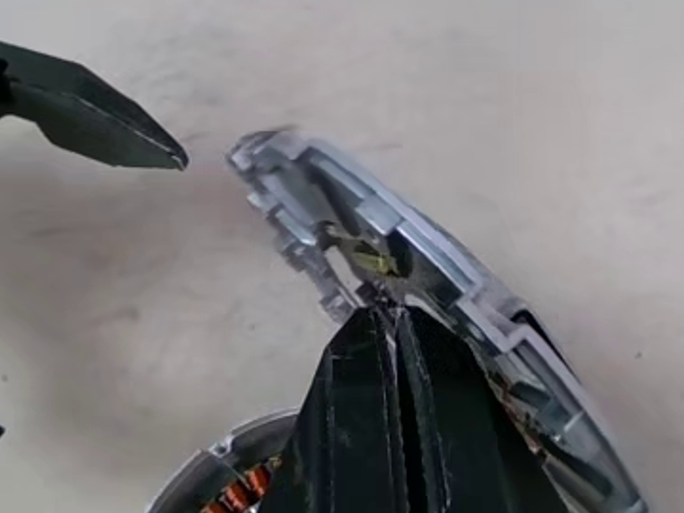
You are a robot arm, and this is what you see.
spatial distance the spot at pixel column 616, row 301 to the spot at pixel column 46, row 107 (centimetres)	16.1
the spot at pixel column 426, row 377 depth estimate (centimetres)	8.0
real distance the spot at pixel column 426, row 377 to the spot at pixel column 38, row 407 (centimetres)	17.0
